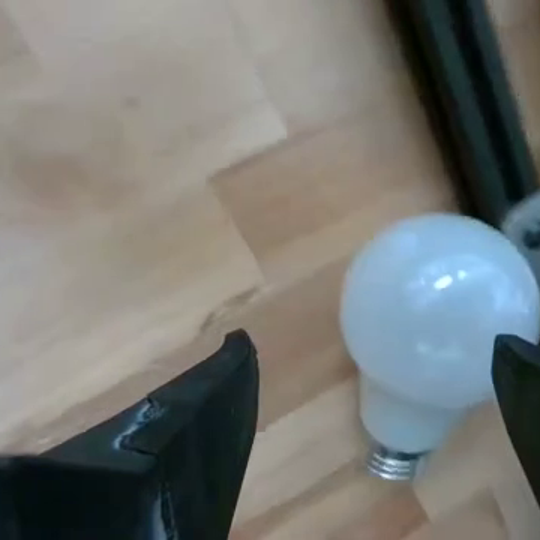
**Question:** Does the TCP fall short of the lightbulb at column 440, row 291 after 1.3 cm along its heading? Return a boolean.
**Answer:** True

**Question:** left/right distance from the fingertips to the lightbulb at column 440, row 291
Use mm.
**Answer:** Right by 20 mm.

